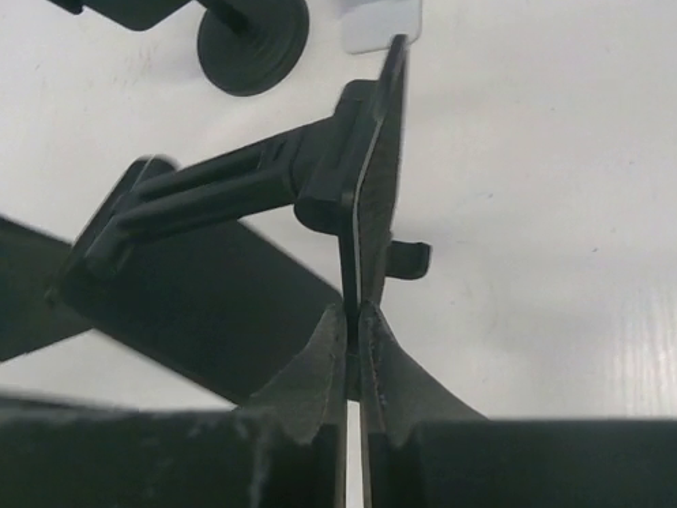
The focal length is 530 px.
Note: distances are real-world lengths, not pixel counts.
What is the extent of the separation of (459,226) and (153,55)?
361 millimetres

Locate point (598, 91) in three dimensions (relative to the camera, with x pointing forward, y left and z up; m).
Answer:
(0.347, -0.174, 0.108)

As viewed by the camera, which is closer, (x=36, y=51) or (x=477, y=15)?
(x=477, y=15)

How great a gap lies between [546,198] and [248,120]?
0.261 m

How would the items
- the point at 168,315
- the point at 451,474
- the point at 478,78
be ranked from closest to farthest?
the point at 451,474, the point at 168,315, the point at 478,78

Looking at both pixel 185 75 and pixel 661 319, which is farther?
pixel 185 75

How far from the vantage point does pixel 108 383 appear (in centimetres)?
49.8

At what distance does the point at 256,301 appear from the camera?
0.218 m

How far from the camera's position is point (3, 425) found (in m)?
0.035

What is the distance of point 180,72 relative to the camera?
20.23 inches

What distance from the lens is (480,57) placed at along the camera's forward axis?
386 mm

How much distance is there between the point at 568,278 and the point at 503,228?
2.14 inches

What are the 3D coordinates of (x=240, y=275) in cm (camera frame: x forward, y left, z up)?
(21.4, 3.9, -0.9)

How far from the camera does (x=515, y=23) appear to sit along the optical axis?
37.8cm

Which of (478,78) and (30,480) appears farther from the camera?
(478,78)

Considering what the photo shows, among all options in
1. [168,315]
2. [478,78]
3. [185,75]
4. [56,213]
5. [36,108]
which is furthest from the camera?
[36,108]

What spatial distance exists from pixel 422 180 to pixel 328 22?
0.551 ft

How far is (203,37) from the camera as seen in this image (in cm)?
48.8

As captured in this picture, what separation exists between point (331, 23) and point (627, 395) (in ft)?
1.180

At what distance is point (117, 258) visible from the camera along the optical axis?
0.176m

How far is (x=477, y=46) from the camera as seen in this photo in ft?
1.275

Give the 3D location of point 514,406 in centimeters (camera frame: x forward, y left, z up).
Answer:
(34.1, -11.5, -9.9)

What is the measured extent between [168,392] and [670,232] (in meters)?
0.405
